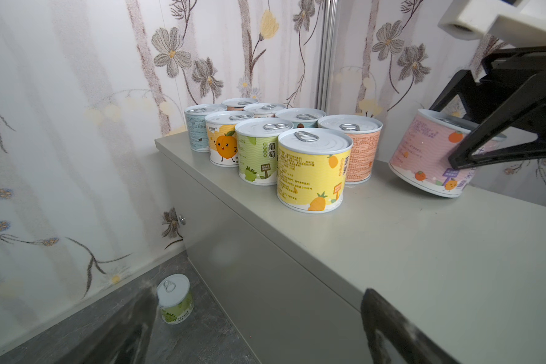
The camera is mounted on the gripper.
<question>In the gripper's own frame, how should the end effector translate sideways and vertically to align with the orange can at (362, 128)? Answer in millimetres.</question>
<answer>right: 125 millimetres, then up: 27 millimetres</answer>
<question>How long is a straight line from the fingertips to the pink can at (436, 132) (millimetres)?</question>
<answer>about 221 millimetres</answer>
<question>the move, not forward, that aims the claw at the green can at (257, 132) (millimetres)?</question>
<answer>right: 4 millimetres, then up: 23 millimetres</answer>
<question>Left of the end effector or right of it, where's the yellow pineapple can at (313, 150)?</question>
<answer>right</answer>
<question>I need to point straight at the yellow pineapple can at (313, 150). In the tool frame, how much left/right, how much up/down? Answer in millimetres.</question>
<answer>right: 53 millimetres, then up: 24 millimetres</answer>
